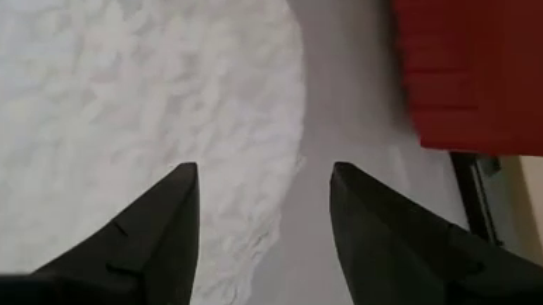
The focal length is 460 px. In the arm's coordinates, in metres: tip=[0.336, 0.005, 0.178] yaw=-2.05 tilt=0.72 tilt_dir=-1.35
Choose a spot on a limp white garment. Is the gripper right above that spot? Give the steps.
Limp white garment: at (35, 44)
Going straight down, the gripper lands at: (63, 160)
Offset right in the image ≈ -0.018 m
Offset up in the image ≈ 0.064 m
Image right, in the arm's axes = (cos(yaw), sin(yaw)) = (cos(-2.05), sin(-2.05)) = (-0.461, -0.887)
Image up, in the arm's axes = (-sin(yaw), cos(yaw)) = (0.887, -0.461)
Move = offset right * image right + offset up * image up = -0.018 * (-0.461, -0.887) + 0.064 * (0.887, -0.461) = (0.065, -0.014) m
New position = tip + move = (0.336, 0.005) + (0.065, -0.014) = (0.401, -0.009) m
Distance to move = sqrt(0.065^2 + (-0.014)^2) = 0.066 m
Lined up (within 0.02 m)? 0.066 >= 0.02, so no
